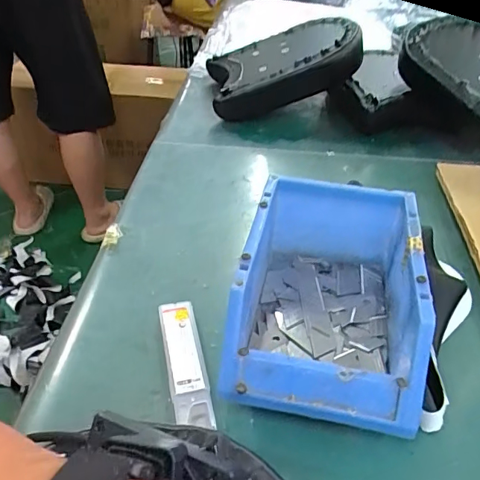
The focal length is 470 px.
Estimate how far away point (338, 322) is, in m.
0.294
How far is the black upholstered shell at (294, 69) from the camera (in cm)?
68.1
